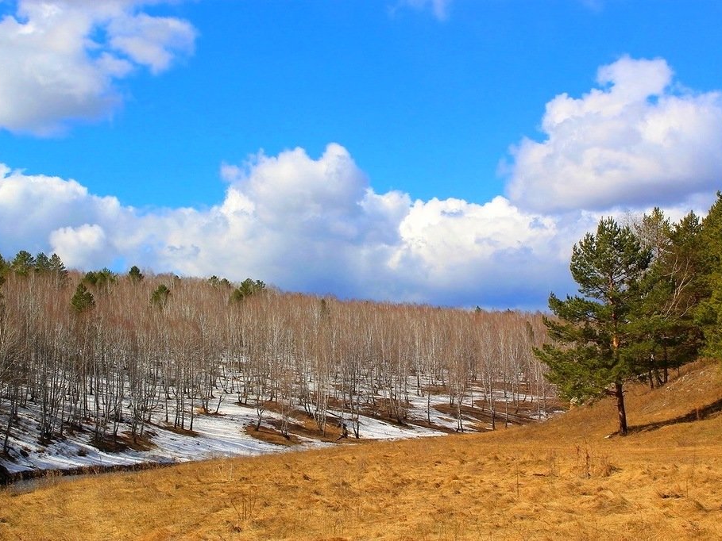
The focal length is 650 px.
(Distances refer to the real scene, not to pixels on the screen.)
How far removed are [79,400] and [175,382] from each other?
15.0 m

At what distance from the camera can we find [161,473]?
2319cm

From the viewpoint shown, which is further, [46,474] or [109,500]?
[46,474]

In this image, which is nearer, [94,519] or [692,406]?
[94,519]

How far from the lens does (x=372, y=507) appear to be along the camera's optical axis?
14865mm

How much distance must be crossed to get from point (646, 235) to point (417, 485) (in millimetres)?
43530

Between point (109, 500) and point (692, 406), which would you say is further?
point (692, 406)

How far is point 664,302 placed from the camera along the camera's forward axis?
129ft

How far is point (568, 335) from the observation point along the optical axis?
113 feet

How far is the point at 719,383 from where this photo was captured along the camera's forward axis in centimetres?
3746

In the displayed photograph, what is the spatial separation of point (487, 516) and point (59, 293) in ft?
249

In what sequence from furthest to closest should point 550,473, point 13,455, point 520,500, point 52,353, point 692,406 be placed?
1. point 52,353
2. point 13,455
3. point 692,406
4. point 550,473
5. point 520,500

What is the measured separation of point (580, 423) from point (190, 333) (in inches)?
1744

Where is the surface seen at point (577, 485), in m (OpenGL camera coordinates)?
(5.16, -5.13, -15.40)

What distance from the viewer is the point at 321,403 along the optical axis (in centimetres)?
7185

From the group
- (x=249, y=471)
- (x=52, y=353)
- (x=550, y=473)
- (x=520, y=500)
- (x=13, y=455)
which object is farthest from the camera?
(x=52, y=353)

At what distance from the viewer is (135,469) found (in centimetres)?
4158

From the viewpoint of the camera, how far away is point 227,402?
75513 mm

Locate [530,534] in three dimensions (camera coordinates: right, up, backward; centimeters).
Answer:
(295, -460, -1131)

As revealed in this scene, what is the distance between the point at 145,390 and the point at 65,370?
9.06m

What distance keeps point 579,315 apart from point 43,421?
3957 cm

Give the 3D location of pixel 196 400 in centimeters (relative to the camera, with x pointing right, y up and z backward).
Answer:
(-1876, -1483, -7483)

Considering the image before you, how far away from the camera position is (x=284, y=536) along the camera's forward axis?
1269 centimetres
